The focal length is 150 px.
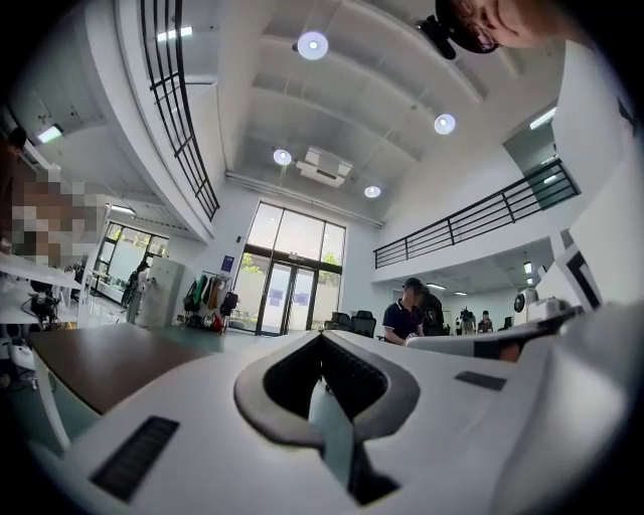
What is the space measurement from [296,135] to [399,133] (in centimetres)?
326.5

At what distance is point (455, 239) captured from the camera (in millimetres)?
3029

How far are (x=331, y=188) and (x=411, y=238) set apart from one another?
357.8cm

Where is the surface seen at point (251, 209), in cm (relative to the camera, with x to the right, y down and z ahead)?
(-235.0, -162.8, 476.8)

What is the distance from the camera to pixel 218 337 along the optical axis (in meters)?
3.016

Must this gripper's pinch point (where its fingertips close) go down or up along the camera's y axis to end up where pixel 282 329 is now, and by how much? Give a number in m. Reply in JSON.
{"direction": "down", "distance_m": 2.210}

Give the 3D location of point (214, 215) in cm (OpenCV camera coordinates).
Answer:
(-339.9, -135.3, 423.9)

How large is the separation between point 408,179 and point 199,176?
6.441m

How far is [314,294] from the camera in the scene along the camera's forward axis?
16.686 feet

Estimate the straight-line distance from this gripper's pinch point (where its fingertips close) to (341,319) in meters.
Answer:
2.111

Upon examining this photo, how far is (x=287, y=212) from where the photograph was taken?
550.8cm

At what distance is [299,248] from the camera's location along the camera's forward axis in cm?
531.0

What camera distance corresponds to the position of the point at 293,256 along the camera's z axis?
16.847ft

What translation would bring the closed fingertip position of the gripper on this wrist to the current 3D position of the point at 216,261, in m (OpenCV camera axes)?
(-3.042, 0.045, 3.851)

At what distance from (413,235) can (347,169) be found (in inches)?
115.26

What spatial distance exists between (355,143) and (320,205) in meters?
2.430

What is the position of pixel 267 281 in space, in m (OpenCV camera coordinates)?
(-1.703, 0.752, 4.679)

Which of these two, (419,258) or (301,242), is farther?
(301,242)

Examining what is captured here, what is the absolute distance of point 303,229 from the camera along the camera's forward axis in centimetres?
557.0

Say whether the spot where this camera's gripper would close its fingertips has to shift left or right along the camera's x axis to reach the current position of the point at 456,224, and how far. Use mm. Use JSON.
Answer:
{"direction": "right", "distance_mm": 3404}

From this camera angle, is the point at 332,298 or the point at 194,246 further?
the point at 332,298

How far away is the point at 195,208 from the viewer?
2735 millimetres

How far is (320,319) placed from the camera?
16.139ft

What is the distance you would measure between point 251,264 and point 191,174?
300.4 centimetres

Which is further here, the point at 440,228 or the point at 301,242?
the point at 301,242
